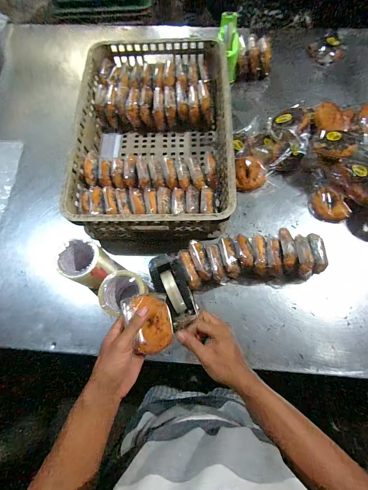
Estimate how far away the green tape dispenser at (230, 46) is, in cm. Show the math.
Edges: (225, 12), (232, 83)
True size ≈ 24.1 cm
Size in the image = sqrt((232 - 225)^2 + (83 - 12)^2) = 71 px
Focal length ≈ 250 px
Depth = focal length * true size / size in the image = 250 * 24.1 / 71 = 84.9 cm
